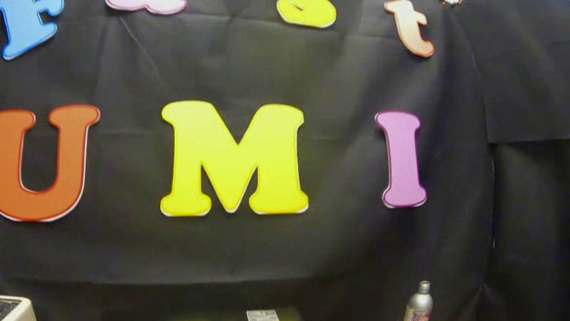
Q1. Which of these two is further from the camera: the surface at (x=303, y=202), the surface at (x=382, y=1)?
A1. surface at (x=382, y=1)

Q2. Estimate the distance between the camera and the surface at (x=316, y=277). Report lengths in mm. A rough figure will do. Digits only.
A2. 676

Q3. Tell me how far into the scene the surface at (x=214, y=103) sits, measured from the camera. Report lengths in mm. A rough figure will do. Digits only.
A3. 699

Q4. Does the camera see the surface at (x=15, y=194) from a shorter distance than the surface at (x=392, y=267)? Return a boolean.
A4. True

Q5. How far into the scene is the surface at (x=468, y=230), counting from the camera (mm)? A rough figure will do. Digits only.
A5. 773

